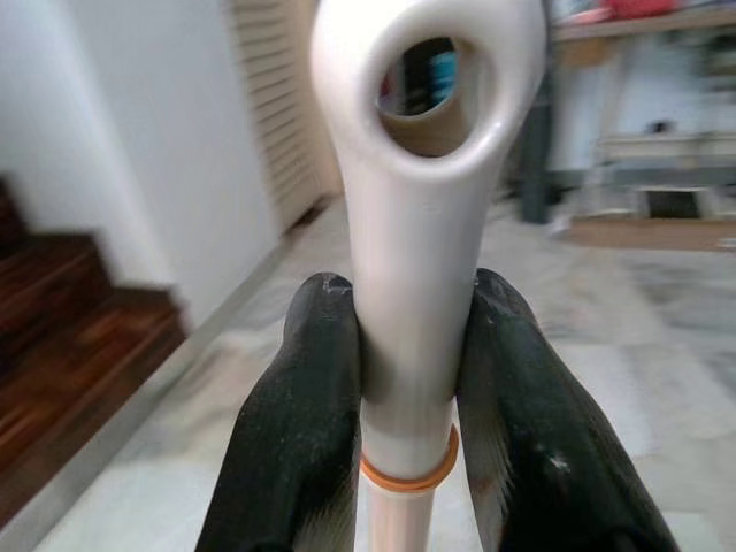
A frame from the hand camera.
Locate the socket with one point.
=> Not in this picture
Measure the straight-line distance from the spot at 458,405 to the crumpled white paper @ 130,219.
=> Not in this picture
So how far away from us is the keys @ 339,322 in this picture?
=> Can't see any keys
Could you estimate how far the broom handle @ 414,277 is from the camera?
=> 7.1 centimeters
